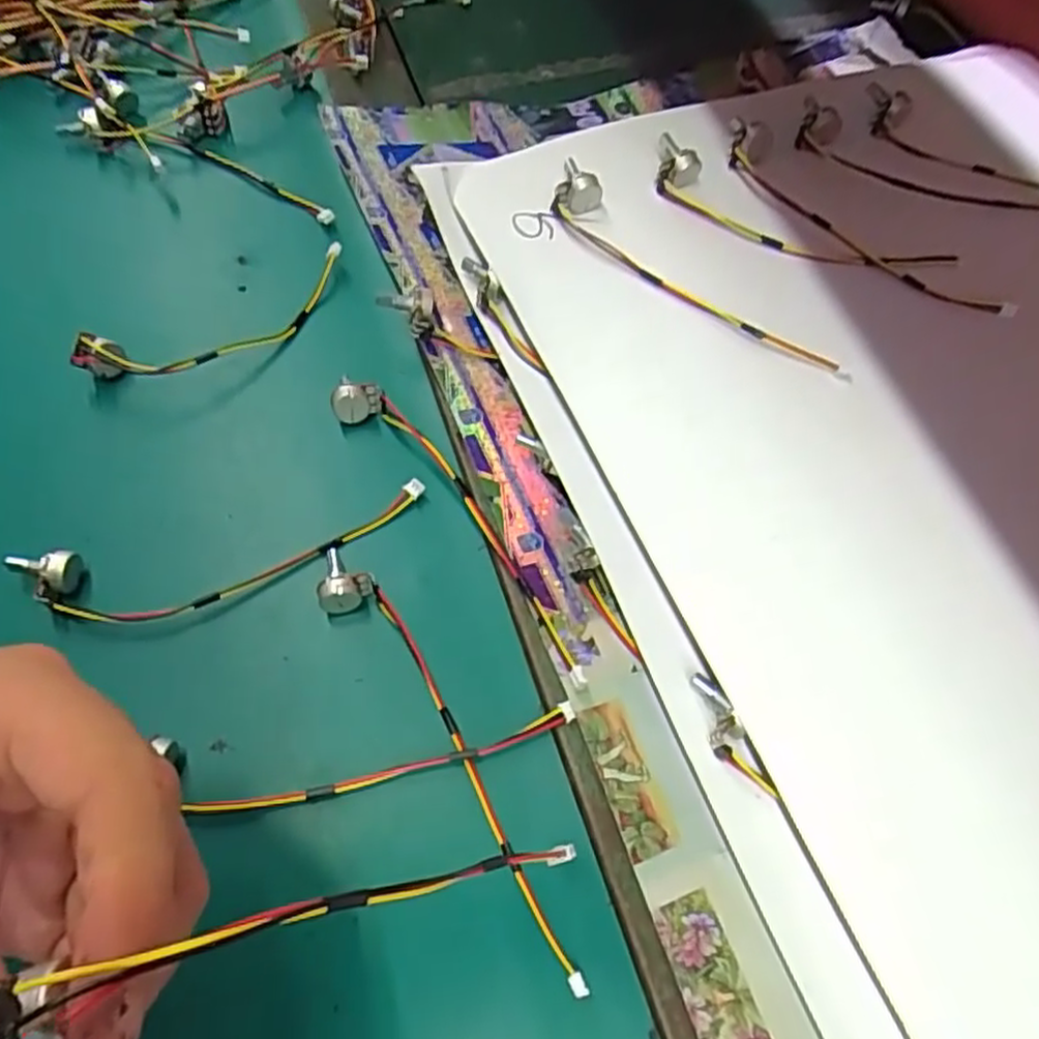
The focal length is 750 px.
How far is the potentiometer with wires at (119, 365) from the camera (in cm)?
35.2
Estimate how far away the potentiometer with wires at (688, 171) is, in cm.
35.2
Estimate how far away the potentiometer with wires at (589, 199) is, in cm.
33.4
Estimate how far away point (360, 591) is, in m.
0.26
